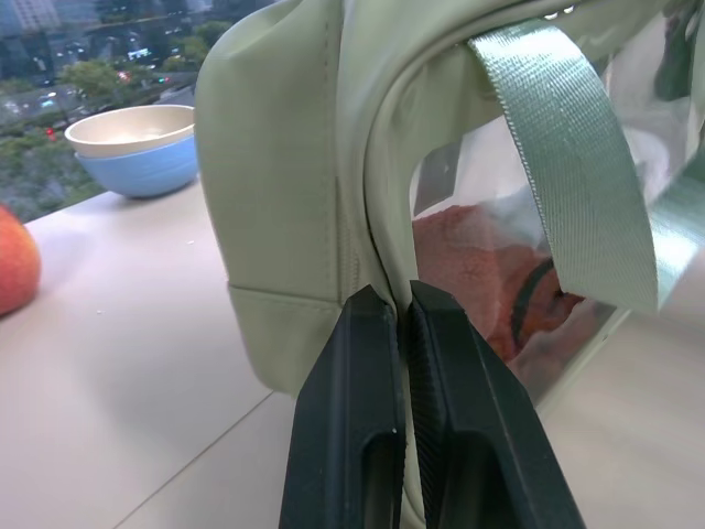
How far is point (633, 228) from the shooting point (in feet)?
0.30

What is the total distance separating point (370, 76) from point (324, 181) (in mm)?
30

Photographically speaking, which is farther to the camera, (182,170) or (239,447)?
(182,170)

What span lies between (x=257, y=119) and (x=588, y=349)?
17.4cm

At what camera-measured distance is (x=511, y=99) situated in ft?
0.27

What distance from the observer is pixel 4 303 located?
0.933ft

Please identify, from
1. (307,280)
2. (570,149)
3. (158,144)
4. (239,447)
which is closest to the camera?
(570,149)

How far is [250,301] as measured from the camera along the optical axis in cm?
14.3

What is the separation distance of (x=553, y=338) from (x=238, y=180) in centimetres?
15.9

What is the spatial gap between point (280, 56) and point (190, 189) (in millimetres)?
393

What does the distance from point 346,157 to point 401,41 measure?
24 millimetres

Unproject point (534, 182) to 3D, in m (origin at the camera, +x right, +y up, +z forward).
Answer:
(0.037, 0.018, 0.088)

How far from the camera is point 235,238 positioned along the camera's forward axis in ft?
0.44

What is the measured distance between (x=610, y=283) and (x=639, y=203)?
0.02 metres

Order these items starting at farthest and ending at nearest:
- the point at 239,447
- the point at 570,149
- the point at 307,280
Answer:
the point at 239,447 > the point at 307,280 > the point at 570,149

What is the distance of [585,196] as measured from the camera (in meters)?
0.09

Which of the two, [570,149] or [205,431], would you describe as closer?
[570,149]

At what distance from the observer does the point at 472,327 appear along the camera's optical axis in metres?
0.08

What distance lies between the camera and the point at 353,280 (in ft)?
0.37

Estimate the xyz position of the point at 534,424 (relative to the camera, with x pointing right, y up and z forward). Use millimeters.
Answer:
(26, -23, 63)

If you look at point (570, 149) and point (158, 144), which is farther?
point (158, 144)

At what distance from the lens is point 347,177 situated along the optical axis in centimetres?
8.6

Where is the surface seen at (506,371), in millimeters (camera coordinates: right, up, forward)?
(24, -16, 69)
